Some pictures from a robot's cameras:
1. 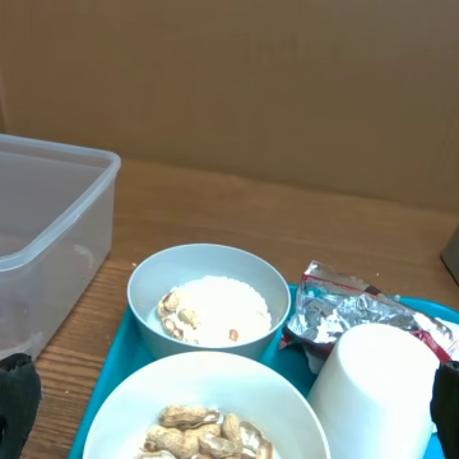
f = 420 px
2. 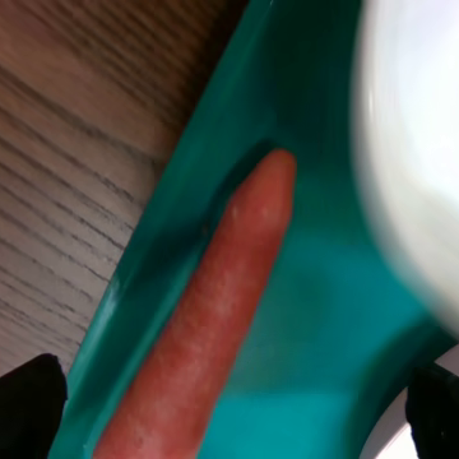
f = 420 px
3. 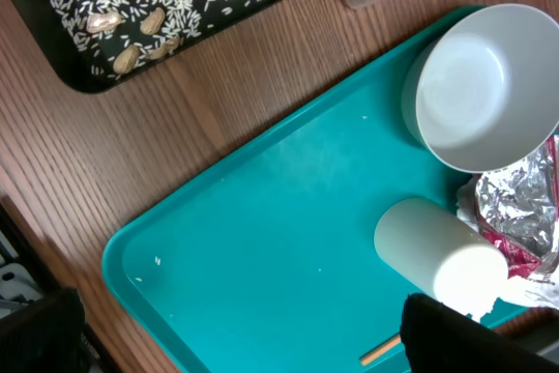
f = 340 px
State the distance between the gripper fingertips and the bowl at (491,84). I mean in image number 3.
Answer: 31.2 centimetres
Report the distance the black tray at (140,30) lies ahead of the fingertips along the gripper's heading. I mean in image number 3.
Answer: 21.7 centimetres
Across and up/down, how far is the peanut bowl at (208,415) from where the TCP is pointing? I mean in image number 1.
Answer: 1.7 centimetres to the left, 13.7 centimetres down
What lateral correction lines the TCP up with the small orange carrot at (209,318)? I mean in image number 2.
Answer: 0.6 centimetres to the left
